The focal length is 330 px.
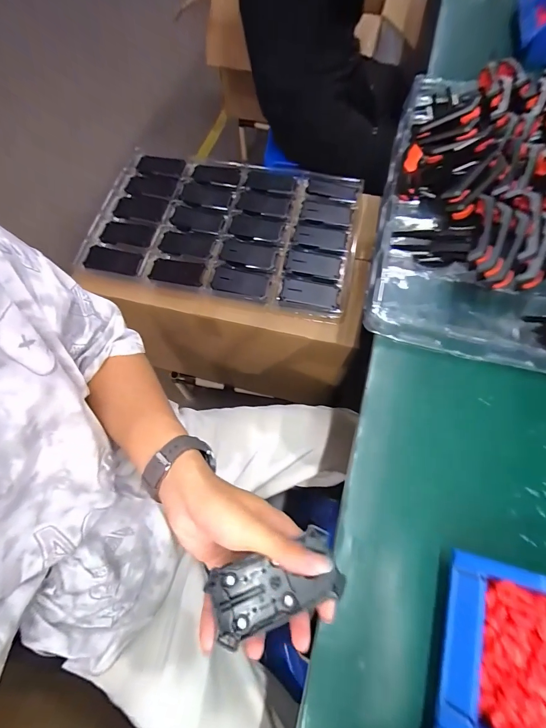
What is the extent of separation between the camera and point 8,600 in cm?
31.5

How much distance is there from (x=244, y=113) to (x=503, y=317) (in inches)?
66.10

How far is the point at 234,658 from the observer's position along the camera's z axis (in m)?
0.467

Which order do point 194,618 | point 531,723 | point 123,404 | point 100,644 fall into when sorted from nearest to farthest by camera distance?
point 531,723 < point 123,404 < point 100,644 < point 194,618

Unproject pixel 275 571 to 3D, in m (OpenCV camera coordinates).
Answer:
(0.002, 0.170, 0.273)

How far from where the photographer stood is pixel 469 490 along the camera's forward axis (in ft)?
1.147

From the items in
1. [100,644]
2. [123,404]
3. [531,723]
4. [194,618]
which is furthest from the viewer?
[194,618]

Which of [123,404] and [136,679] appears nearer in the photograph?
[123,404]

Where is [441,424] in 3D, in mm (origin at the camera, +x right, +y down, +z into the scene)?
(192, 69, 379)

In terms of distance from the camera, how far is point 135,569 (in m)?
0.425

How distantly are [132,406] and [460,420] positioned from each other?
362 millimetres

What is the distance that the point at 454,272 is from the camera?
43.2 cm

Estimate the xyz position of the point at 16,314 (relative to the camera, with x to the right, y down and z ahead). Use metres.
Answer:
(-0.193, -0.037, 0.249)

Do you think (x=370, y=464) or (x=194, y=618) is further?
(x=194, y=618)

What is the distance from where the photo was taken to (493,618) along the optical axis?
262mm

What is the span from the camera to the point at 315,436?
560mm

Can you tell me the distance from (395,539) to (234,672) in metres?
0.329

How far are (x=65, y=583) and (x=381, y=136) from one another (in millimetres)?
1190

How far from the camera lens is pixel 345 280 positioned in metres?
0.611

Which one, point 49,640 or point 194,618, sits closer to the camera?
point 49,640

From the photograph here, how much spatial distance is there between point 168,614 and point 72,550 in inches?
7.27

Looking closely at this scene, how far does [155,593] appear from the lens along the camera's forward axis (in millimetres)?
433

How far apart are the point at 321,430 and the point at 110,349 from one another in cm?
35.3
